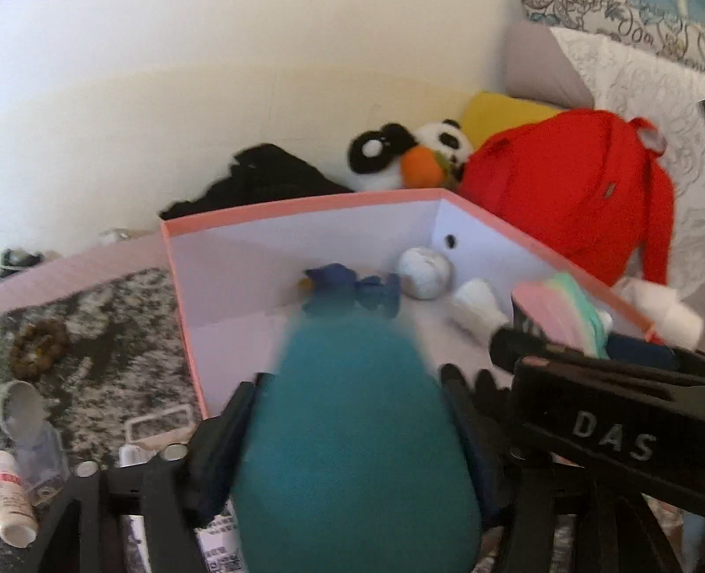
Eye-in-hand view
The real-world width of the white ball located at (424,269) is close to 6.8 cm.
Comparing the white ball located at (424,269) and the pink box located at (238,263), the more distant object is the white ball.
In the real scene, the pink box located at (238,263) and the white ball located at (424,269) are separated by 21.4 cm, point to point.
